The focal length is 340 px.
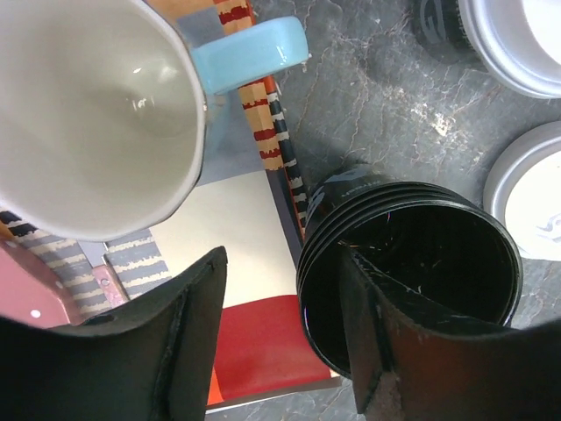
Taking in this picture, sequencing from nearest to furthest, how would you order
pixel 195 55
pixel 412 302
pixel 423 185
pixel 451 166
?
pixel 412 302 < pixel 195 55 < pixel 423 185 < pixel 451 166

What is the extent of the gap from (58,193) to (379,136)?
0.180m

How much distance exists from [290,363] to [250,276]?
86mm

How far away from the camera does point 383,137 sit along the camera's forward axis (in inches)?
8.80

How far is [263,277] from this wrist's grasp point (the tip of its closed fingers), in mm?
109

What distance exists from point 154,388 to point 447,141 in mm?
222

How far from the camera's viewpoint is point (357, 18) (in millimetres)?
198

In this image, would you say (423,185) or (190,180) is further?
(423,185)

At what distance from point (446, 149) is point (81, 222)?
214 millimetres

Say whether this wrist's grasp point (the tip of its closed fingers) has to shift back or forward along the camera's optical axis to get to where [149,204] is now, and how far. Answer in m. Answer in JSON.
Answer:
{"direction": "back", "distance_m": 0.028}

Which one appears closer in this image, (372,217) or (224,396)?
(372,217)

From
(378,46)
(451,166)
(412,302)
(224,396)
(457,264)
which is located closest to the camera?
(412,302)

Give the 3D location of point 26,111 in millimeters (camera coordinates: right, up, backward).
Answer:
(-88, 34, -116)

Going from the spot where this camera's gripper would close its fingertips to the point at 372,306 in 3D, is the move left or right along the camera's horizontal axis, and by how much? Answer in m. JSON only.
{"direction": "right", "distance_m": 0.023}

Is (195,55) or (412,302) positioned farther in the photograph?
(195,55)

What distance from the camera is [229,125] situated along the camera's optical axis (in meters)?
0.212

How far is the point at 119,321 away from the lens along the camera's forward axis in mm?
74

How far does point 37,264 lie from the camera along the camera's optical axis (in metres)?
0.235

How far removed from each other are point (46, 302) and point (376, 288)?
254 millimetres

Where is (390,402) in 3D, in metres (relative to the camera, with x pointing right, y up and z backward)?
(0.022, -0.041, -0.073)

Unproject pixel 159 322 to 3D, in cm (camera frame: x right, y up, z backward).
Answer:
(-2.7, -2.4, -7.4)

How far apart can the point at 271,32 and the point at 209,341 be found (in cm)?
10.2

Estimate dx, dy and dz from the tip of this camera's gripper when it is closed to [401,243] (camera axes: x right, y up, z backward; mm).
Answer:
(69, 0, -52)

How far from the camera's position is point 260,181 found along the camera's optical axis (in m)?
0.226

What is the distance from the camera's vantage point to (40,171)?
12.1 cm

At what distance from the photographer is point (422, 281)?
0.180m

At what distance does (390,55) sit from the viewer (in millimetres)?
206
